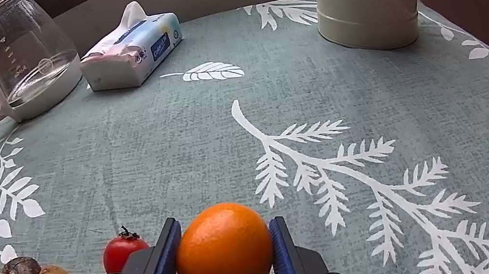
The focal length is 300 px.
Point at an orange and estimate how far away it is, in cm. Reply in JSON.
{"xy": [226, 248], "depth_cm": 9.8}
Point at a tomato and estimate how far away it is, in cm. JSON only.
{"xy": [126, 241], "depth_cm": 14.9}
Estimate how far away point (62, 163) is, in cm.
25.9
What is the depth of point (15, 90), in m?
0.375
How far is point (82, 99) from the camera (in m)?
0.357
